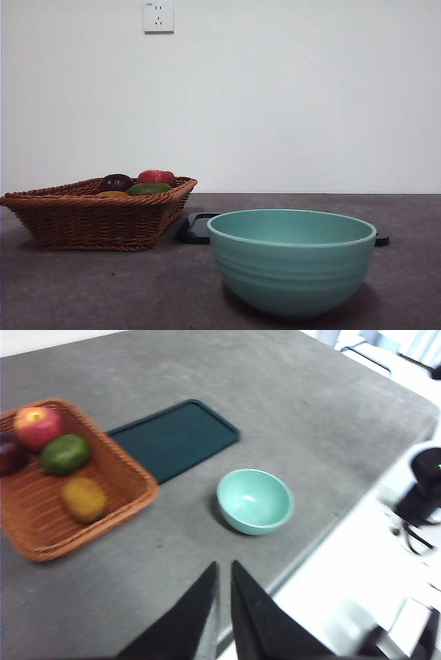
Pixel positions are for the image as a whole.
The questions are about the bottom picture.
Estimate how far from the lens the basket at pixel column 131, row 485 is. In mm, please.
approx. 485 mm
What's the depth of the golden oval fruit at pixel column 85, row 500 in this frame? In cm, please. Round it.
approx. 44 cm
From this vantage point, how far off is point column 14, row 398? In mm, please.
approx. 638 mm
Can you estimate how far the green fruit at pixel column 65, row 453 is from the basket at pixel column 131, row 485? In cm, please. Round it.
approx. 11 cm
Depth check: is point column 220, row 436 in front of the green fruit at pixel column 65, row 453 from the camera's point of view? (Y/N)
N
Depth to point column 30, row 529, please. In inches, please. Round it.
approx. 17 in
